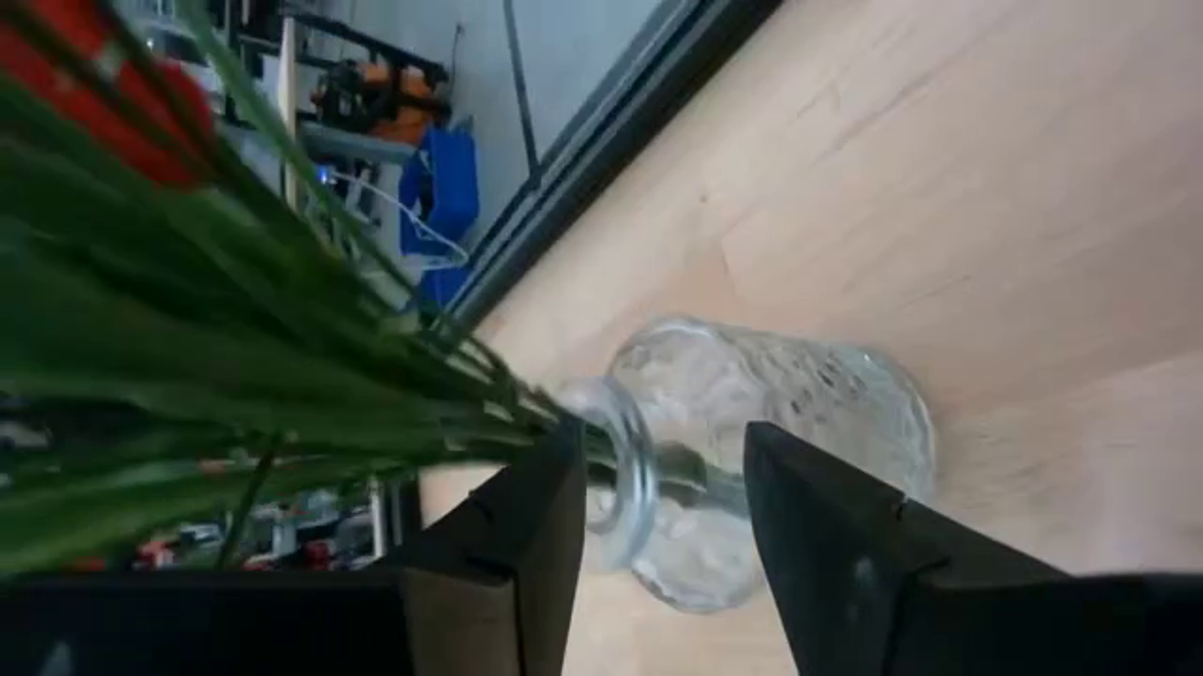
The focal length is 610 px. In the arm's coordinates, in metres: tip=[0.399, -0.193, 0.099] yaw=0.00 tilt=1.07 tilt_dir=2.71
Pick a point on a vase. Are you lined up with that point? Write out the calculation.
Vase: pixel (703, 376)
Where the gripper would land, going straight down: (970, 413)
Offset right in the picture ≈ -0.018 m
Offset up in the picture ≈ 0.011 m
Picture right, in the arm's axes = (cos(yaw), sin(yaw)) = (cos(0.00), sin(0.00)) = (1.000, 0.000)
Picture up, in the arm's axes = (-sin(yaw), cos(yaw)) = (0.000, 1.000)
Move = offset right × picture right + offset up × picture up = -0.018 × (1.000, 0.000) + 0.011 × (0.000, 1.000) = (-0.018, 0.011) m
Goal = tip + move = (0.399, -0.193) + (-0.018, 0.011) = (0.381, -0.182) m
Distance to move = √((-0.018)² + 0.011²) = 0.021 m
Lined up (within 0.02 m)? 0.021 ≥ 0.02, so no
